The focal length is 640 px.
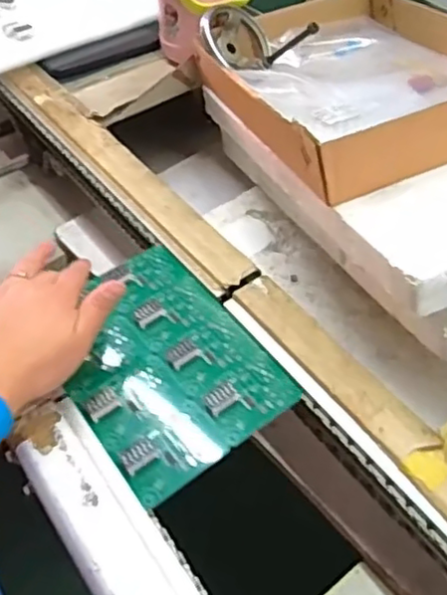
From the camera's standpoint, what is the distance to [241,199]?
2.367ft

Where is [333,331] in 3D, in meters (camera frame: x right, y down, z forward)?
(0.102, 0.031, 0.593)

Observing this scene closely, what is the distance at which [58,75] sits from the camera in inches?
31.78

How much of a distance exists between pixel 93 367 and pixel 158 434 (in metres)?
0.08

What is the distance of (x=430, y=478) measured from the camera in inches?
16.99

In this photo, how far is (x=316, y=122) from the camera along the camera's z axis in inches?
23.80

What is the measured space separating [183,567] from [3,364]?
0.17m

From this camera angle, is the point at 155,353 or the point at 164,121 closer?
the point at 155,353

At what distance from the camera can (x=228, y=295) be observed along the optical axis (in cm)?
55.6

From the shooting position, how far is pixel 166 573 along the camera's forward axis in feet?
1.36

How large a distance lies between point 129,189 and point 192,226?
9.0cm

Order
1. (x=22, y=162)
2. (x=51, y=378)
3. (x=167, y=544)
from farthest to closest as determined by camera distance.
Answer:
(x=22, y=162), (x=51, y=378), (x=167, y=544)

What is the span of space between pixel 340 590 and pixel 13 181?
61.7cm

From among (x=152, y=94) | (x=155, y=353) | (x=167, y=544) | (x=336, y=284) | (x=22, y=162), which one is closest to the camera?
(x=167, y=544)

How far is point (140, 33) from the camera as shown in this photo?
2.775 feet

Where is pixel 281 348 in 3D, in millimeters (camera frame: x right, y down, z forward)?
(47, 40, 517)

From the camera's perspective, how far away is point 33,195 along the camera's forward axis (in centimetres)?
85.1

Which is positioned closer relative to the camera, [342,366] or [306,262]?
[342,366]

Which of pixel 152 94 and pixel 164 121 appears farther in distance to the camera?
pixel 164 121

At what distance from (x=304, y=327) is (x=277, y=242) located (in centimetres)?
18.2

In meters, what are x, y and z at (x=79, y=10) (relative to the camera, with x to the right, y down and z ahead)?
(-0.274, -0.546, 1.206)

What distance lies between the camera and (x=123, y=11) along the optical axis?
4.042 feet

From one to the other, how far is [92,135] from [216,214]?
163mm
